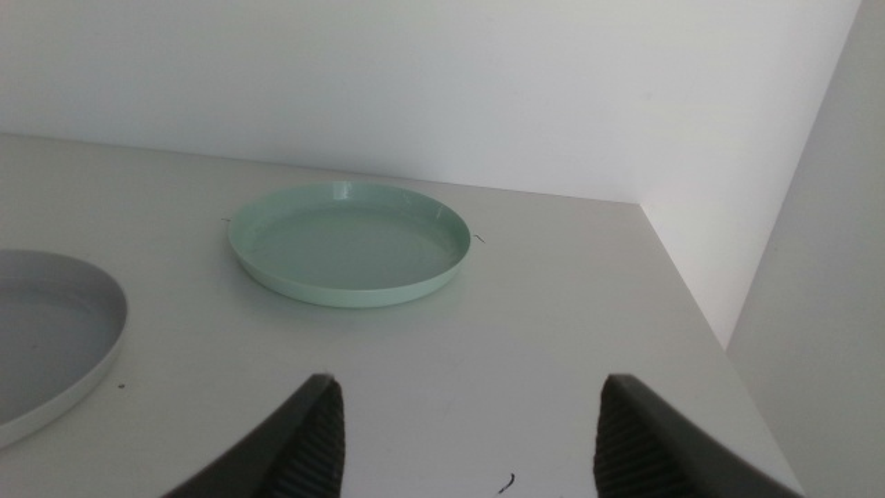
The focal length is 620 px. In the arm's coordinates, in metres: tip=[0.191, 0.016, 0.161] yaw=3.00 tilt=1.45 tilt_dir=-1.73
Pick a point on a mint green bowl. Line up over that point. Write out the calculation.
Mint green bowl: at (350, 245)
Where the gripper would land: below the image
Gap right in the image: about -0.064 m
Gap up in the image: about 0.352 m
Image right, in the arm's axes = (cos(yaw), sin(yaw)) = (cos(3.00), sin(3.00)) = (-0.990, 0.141)
Image up, in the arm's axes = (-sin(yaw), cos(yaw)) = (-0.141, -0.990)
Move = gap right * image right + gap up * image up = -0.064 * (-0.990, 0.141) + 0.352 * (-0.141, -0.990) = (0.014, -0.358) m
Target = tip + move = (0.191, 0.016) + (0.014, -0.358) = (0.205, -0.342) m
Length of the move = sqrt(0.014^2 + (-0.358)^2) = 0.358 m
Lined up before the move (within 0.02 m)? 0.358 >= 0.02, so no
